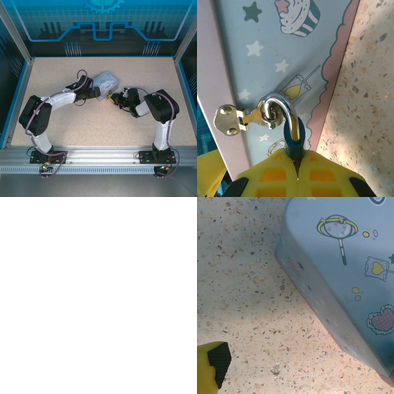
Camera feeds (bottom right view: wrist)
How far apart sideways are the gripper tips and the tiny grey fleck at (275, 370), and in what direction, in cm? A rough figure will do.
3 centimeters to the left.
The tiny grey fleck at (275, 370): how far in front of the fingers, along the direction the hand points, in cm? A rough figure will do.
Approx. 3 centimeters.
